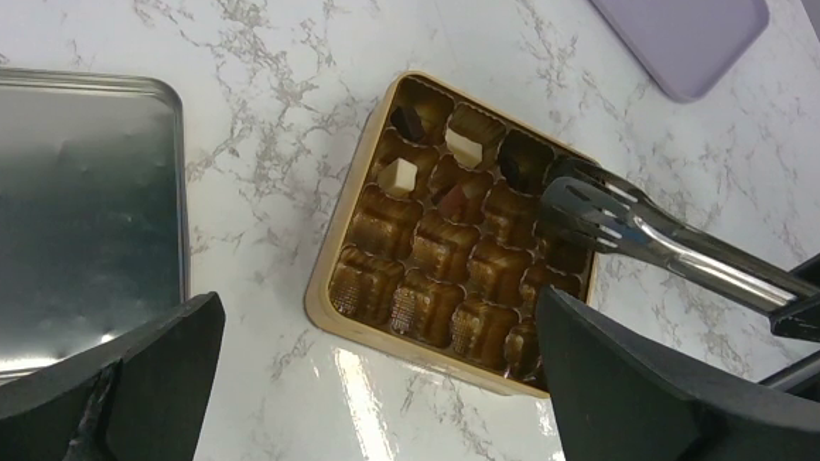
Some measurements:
the gold tray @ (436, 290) forward distance from tips along the gripper's axis ... 5.3 in
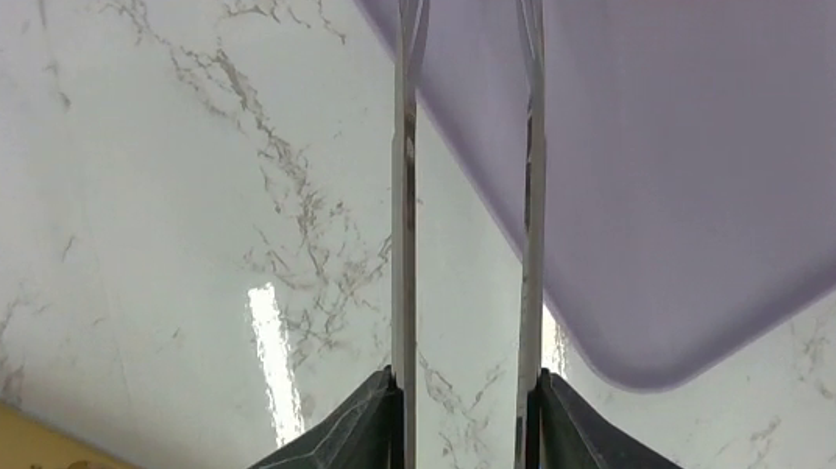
the purple tray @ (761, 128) forward distance from tips along the gripper's axis ... 6.0 in
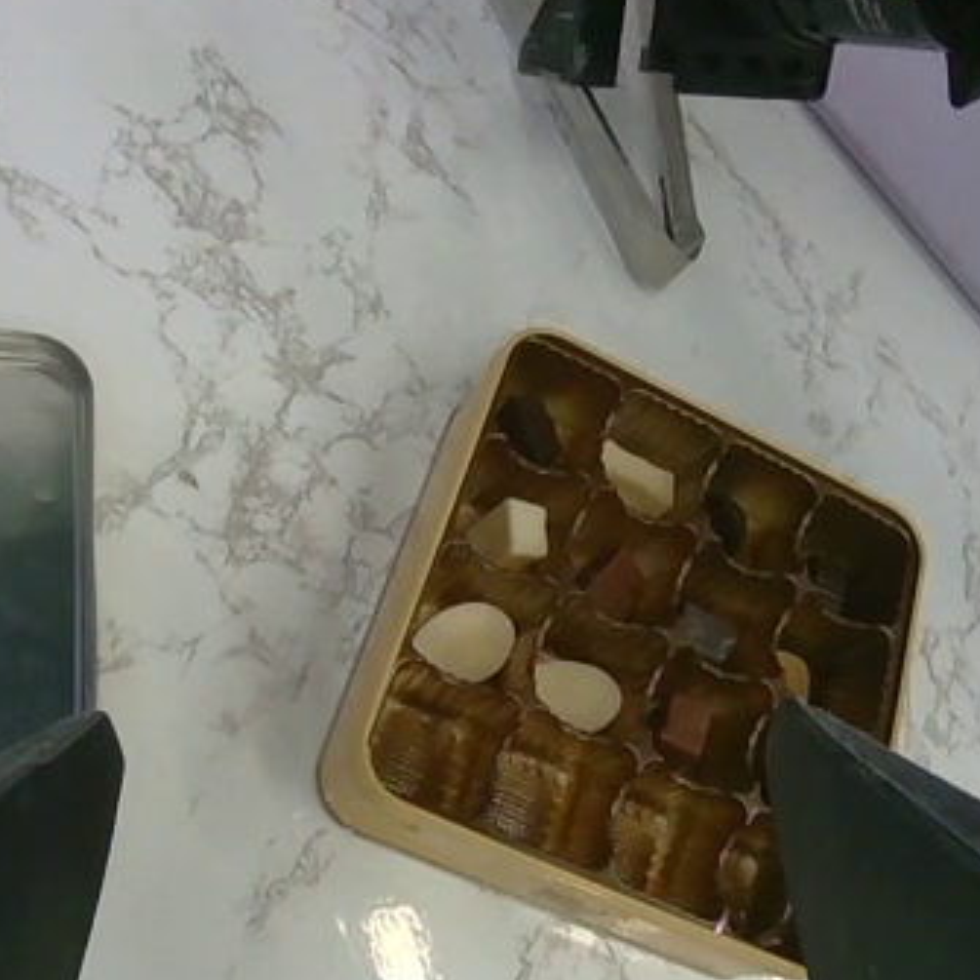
the part-filled gold tray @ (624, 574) forward distance from tips along the gripper's axis ... 7.5 in
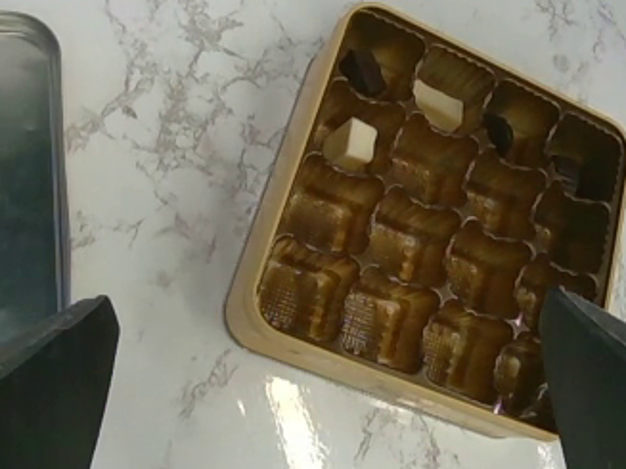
the gold tray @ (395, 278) forward distance from tips along the gripper's axis ... 5.6 in
